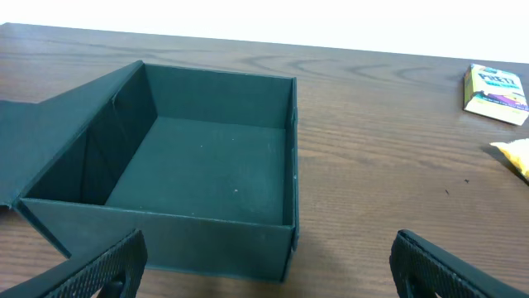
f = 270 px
Cutting a strip off one side of this photo to lose the lid seen at (41, 125) but keep the yellow packet seen at (515, 149), which side should I cut, right or left? -> Left
Suppose a hand presses on the camera-view right side of the yellow packet seen at (515, 149) and shoves it sideways; will the yellow packet seen at (515, 149) go away from the gripper or toward the gripper? -> Toward the gripper
Would shifting the gripper slightly rightward, as seen by the camera, bring it nearer to the lid seen at (41, 125)? -> No
